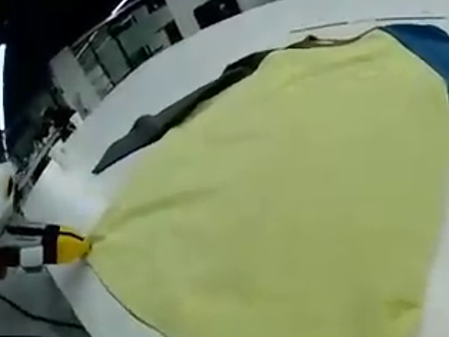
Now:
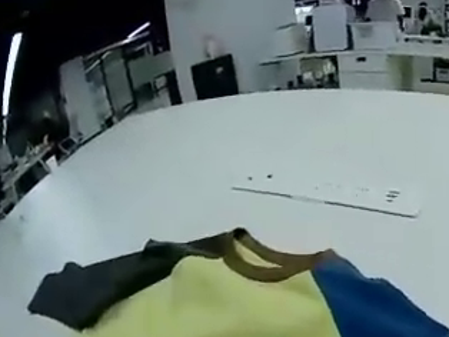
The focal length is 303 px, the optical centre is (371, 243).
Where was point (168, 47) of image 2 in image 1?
[163, 2]
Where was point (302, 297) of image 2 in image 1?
[376, 39]
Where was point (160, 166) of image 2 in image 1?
[209, 51]
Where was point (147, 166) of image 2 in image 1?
[195, 57]
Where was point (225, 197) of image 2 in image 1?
[286, 37]
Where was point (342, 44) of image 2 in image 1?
out of view
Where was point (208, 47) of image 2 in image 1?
out of view
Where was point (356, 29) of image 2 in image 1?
out of view
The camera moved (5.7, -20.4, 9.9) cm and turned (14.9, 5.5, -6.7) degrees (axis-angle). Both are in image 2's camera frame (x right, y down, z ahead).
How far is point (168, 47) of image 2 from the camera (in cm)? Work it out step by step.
Same point in image 1: (163, 2)
Lens distortion: too large to triangulate
Depth by eye ≈ 201.9 cm
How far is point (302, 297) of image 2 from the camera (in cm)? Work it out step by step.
Same point in image 1: (376, 39)
Lens distortion: too large to triangulate
Depth by eye ≈ 25.2 cm
